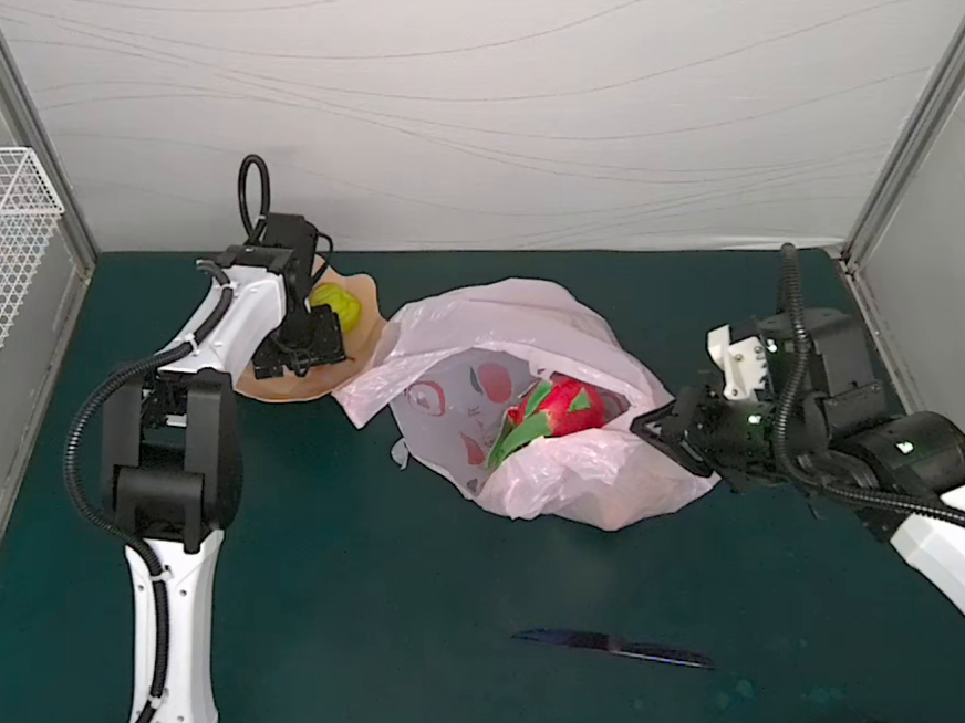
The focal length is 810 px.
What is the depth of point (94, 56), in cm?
101.3
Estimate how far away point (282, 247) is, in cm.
87.1
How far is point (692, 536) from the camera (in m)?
0.958
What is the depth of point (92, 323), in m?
1.192
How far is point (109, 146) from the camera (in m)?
1.118
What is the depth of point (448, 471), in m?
0.908
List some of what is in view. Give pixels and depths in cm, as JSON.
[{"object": "dark purple knife", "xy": [584, 639], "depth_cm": 87.3}]
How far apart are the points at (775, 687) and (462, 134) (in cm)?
76.6
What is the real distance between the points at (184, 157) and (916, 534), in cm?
98.1
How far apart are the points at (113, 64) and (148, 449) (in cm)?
60.5
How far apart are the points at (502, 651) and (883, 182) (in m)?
0.853
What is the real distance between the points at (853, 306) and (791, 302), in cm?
71.8
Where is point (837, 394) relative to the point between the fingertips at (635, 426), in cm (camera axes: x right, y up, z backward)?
9.5, 4.6, 19.5
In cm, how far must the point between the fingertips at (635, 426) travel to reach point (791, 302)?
22.9
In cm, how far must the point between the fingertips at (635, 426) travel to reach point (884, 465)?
26.7
